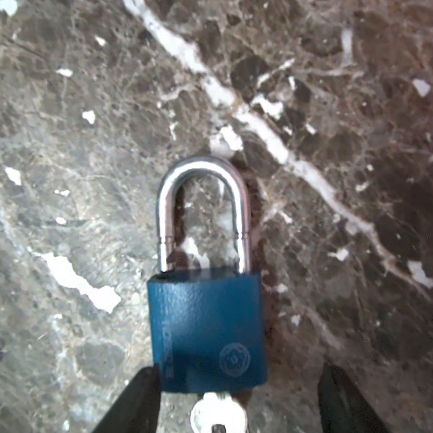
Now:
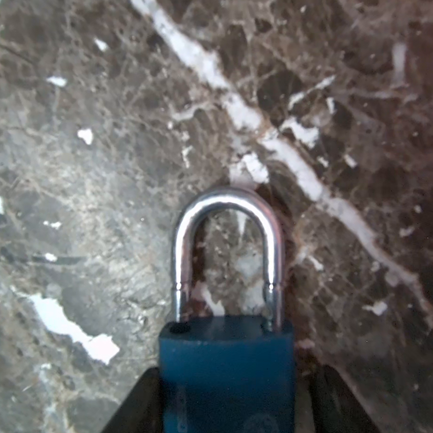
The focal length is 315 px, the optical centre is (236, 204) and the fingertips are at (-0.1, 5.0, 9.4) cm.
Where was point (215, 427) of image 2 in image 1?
[196, 357]
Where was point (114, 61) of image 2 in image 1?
[111, 54]
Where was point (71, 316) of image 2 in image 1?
[78, 271]
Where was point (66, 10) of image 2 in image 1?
[71, 14]
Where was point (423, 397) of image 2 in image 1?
[384, 332]
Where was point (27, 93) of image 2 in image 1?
[40, 83]
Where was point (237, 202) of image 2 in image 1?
[208, 167]
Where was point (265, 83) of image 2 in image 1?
[236, 67]
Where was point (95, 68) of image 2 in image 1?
[96, 60]
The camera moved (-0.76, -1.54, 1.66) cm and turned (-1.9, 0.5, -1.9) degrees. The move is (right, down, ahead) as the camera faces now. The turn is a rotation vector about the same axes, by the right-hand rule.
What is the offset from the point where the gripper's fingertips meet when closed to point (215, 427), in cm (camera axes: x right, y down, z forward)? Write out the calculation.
Same point in image 1: (196, 357)
Lens distortion: small
Without the rotation = (196, 357) rotated by (1.9, -0.5, 1.9) degrees = (189, 343)
Shift in y = 343 − 427 = -84 px
Pixels from centre = 343 − 204 = 139 px
Depth = (focal length × move down − pixels from centre × move ahead) ÷ shift = (315 × (-1.54) − 139 × 1.66) ÷ (-84) = (-485.1 − 230.74) ÷ (-84) = -715.84 ÷ (-84) = 8.5 cm
Right of the camera ≈ -0.6 cm
Down from the camera ≈ 5.7 cm
From the fingertips = (right, down, depth) − fingertips = (-0.6, 5.7, 8.5) − (-0.1, 5.0, 9.4) = (-0.5, 0.7, -0.9) cm
Would closing now pinch that exact spot? yes
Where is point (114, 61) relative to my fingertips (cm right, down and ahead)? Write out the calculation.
Same point in image 1: (111, 54)
Lens distortion: small, but non-square pixels can throw off triangulation
Depth ≈ 9.0 cm
Right of the camera ≈ -3.5 cm
Down from the camera ≈ -3.8 cm
From the fingertips = (right, down, depth) − fingertips = (-3.5, -3.8, 9.0) − (-0.1, 5.0, 9.4) = (-3.4, -8.8, -0.4) cm
Would closing now pinch that exact spot? no
